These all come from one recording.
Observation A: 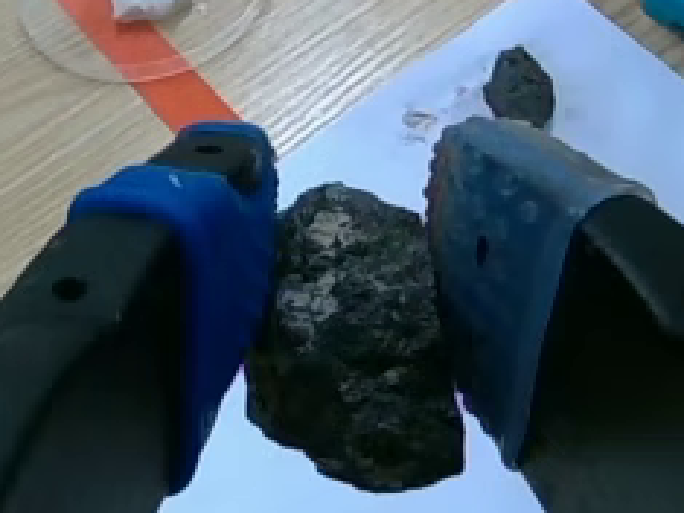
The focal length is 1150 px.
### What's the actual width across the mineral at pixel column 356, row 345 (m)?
around 0.022 metres

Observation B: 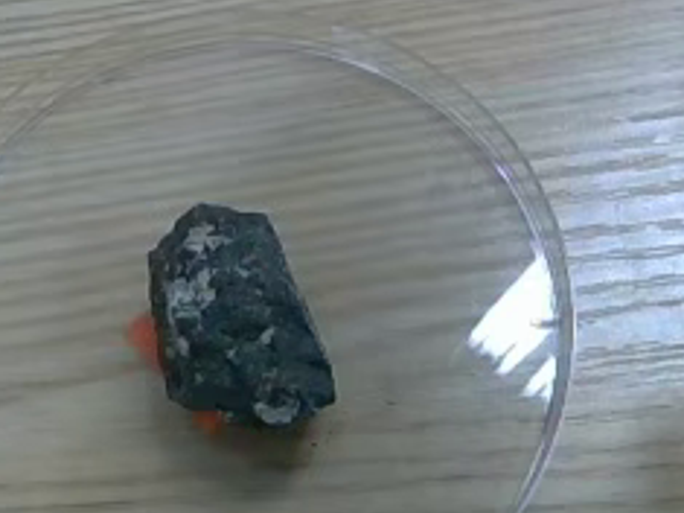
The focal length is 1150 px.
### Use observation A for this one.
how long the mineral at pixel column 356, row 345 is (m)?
around 0.037 metres

